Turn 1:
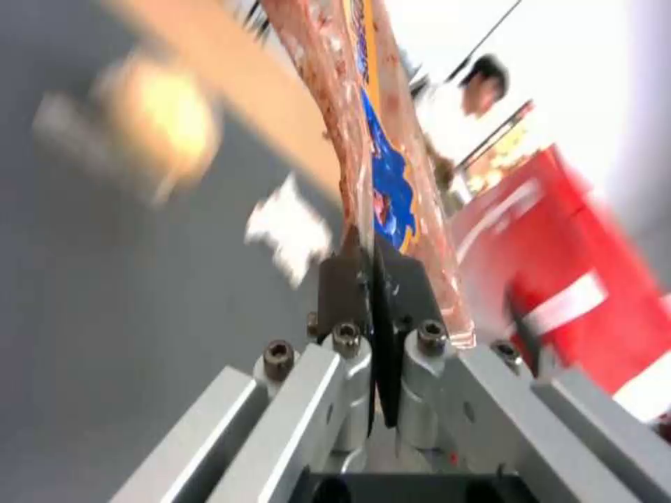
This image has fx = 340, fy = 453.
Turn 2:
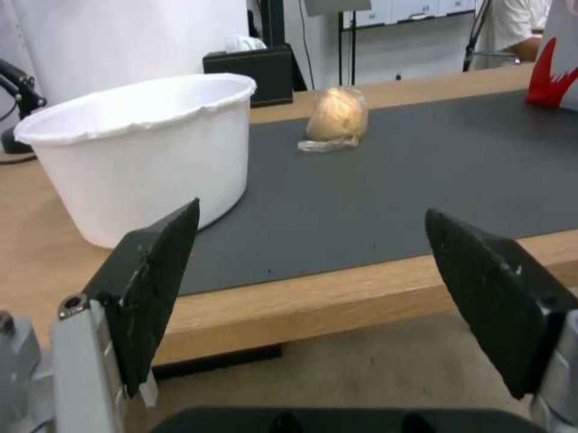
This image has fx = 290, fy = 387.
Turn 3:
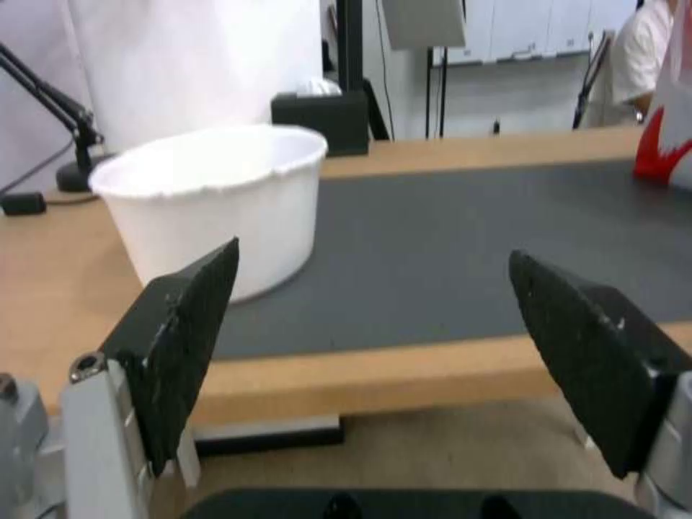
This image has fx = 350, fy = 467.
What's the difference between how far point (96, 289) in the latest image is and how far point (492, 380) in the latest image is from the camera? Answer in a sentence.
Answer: Point (96, 289) in the latest image sits 4.2 inches further back.
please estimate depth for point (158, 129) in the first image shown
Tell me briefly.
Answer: Around 10.1 inches.
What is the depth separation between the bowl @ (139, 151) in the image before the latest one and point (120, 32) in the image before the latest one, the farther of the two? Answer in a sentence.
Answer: That's about 19.0 inches.
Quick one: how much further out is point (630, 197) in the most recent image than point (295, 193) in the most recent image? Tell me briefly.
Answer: Estimated 6.7 inches.
